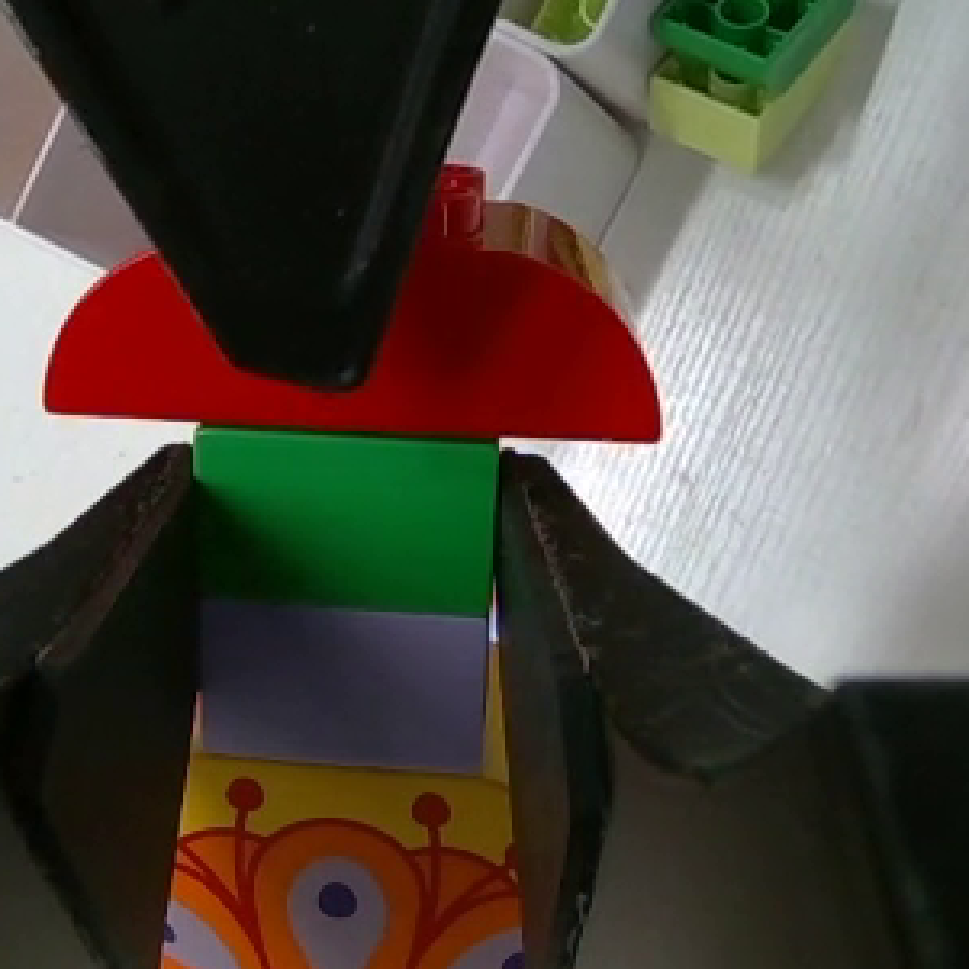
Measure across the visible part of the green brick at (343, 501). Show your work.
Physical span ≈ 1.9 cm
Endpoints: (338, 608), (347, 434)
Span in the image = √((347 - 338)² + (608 - 434)²) = 174 px
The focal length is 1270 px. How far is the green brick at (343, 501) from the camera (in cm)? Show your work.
Distance = focal length × physical span / span in the image = 1270 × 1.9 / 174 = 13.9 cm
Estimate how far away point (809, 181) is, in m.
0.337
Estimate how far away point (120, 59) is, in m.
0.092
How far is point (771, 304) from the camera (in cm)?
33.8
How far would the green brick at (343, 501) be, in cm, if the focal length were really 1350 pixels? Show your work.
Distance = focal length × physical span / span in the image = 1350 × 1.9 / 174 = 14.7 cm
